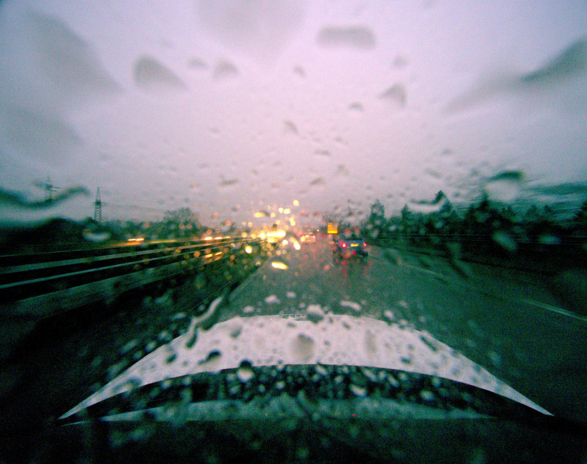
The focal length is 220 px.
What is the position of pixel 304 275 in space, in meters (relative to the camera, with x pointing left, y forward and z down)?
(-0.24, 7.91, 1.58)

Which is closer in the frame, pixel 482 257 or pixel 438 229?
pixel 482 257

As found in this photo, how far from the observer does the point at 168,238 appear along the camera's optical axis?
28200 millimetres

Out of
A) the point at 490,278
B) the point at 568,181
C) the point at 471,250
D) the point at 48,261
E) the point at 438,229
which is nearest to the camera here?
the point at 48,261

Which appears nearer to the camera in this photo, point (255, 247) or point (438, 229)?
point (255, 247)

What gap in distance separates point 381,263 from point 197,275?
912 cm

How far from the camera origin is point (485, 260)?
406 inches

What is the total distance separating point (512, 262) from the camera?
9.09 meters

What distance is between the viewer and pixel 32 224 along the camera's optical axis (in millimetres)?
27788

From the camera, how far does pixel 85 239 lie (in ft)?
114

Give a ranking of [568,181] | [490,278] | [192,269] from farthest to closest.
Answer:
1. [568,181]
2. [490,278]
3. [192,269]

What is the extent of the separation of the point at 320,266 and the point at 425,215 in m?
52.3

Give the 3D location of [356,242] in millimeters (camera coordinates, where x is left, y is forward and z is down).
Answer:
(-3113, 11708, 605)

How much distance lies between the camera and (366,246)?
11681 millimetres

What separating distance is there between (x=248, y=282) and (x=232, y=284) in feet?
1.52

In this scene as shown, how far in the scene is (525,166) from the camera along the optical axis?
17.5 meters

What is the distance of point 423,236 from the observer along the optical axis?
1912 centimetres

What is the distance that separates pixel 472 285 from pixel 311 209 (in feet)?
216

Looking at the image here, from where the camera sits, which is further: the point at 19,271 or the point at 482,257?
the point at 482,257

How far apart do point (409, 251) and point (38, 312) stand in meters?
18.0

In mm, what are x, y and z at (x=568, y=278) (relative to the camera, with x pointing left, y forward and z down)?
(-8701, 7046, 1510)

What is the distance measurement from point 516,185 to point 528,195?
3.38 ft

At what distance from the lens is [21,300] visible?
223 cm
